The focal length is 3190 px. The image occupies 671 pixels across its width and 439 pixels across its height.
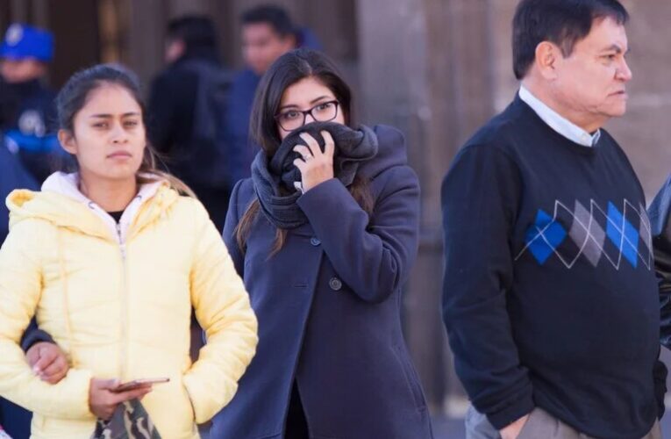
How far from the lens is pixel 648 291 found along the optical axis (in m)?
8.60

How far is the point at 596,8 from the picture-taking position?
8586 mm

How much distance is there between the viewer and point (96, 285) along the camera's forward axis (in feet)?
26.5

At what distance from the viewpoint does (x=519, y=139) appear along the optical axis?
8.52 meters

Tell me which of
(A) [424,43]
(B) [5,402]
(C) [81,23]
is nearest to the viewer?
(B) [5,402]

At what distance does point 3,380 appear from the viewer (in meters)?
7.95

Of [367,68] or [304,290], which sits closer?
[304,290]

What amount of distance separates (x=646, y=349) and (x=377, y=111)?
8.49m

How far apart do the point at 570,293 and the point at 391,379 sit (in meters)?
0.72

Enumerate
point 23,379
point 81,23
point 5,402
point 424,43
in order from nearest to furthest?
point 23,379 < point 5,402 < point 424,43 < point 81,23

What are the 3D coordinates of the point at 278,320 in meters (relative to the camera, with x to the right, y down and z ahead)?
(-0.16, 0.28, 8.93)

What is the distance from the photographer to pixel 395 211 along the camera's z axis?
8.98 m

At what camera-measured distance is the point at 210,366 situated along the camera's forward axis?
323 inches

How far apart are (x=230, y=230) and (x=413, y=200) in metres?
0.67

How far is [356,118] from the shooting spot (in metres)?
9.26

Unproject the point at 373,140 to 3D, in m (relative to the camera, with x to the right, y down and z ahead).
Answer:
(0.11, -0.22, 8.98)

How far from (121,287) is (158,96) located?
8774 mm

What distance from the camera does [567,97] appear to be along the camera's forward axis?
28.2ft

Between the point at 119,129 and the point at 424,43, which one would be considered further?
the point at 424,43

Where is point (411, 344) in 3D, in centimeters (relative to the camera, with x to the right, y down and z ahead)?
(39, 65, 1648)

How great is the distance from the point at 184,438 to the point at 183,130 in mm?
8603

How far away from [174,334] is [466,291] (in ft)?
2.50

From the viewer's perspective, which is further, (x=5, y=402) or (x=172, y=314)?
(x=5, y=402)
